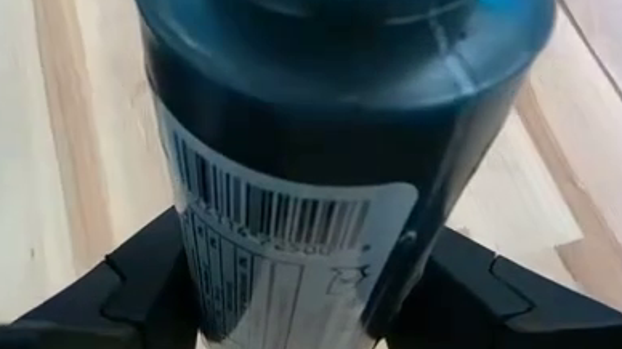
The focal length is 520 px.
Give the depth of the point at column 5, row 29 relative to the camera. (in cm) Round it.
34

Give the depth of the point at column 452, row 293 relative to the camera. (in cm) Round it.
7

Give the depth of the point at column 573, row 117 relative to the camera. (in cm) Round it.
26

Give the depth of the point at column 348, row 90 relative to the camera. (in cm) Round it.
4

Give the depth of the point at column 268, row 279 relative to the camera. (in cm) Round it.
6

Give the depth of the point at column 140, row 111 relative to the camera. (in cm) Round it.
30

